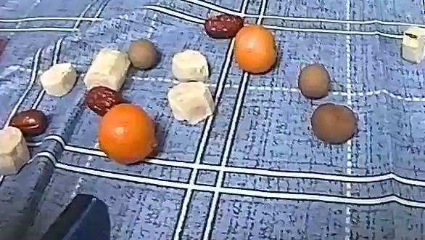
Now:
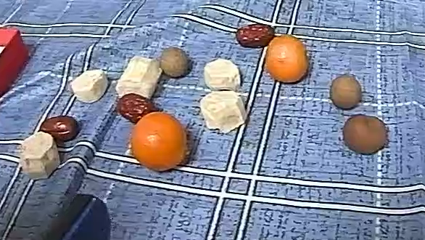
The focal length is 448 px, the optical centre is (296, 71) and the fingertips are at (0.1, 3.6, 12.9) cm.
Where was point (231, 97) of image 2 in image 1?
[199, 87]
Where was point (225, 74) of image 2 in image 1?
[193, 65]
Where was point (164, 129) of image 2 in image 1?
[131, 121]
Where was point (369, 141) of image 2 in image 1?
[338, 130]
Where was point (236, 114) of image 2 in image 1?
[204, 105]
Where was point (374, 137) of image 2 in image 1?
[343, 126]
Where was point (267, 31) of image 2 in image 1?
[235, 22]
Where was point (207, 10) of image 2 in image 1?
[176, 1]
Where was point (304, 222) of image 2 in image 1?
[273, 213]
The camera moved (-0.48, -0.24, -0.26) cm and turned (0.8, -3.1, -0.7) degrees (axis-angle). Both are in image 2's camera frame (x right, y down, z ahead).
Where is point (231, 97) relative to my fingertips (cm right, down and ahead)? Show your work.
Match in image 1: (199, 87)
Lens distortion: small
Without the rotation = (199, 87) rotated by (-0.8, 3.1, 0.7) degrees = (224, 92)
Disparity in x = 224 - 231 = -7 px, too small to triangulate
Depth by eye ~ 26.6 cm
Right of the camera = (x - centre x) * depth / focal length = (231 - 296) * 26.6 / 448 = -3.9 cm
Down from the camera = (y - centre y) * depth / focal length = (97 - 71) * 26.6 / 448 = 1.5 cm
From the fingertips = (right, down, depth) - fingertips = (-3.9, 1.5, 26.6) - (0.1, 3.6, 12.9) = (-4.0, -2.1, 13.7) cm
Between the fingers? no
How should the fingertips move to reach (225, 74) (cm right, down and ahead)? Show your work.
Match in image 1: (193, 65)
Lens distortion: small
Without the rotation = (193, 65) rotated by (-0.8, 3.1, 0.7) degrees = (218, 70)
Disparity in x = 218 - 225 = -7 px, too small to triangulate
Depth by eye ~ 28.7 cm
Right of the camera = (x - centre x) * depth / focal length = (225 - 296) * 28.7 / 448 = -4.5 cm
Down from the camera = (y - centre y) * depth / focal length = (74 - 71) * 28.7 / 448 = 0.2 cm
From the fingertips = (right, down, depth) - fingertips = (-4.5, 0.2, 28.7) - (0.1, 3.6, 12.9) = (-4.6, -3.4, 15.8) cm
Between the fingers? no
